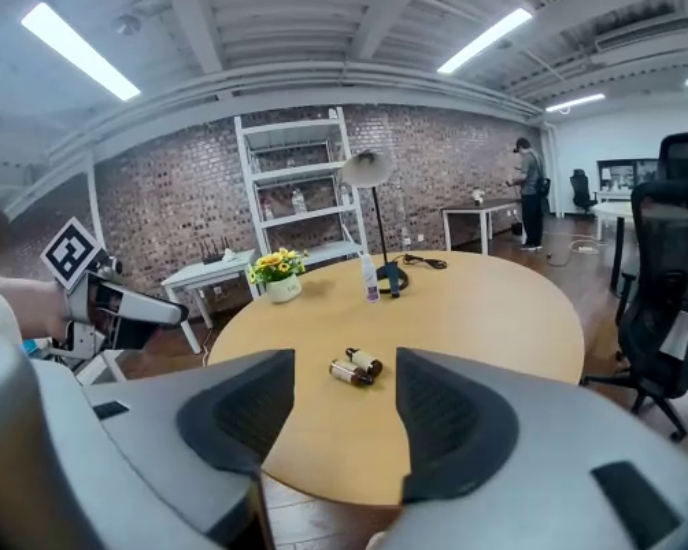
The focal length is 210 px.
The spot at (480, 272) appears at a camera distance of 0.63 meters.
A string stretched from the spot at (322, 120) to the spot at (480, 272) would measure 1.87 meters.
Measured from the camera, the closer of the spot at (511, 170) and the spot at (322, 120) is the spot at (322, 120).
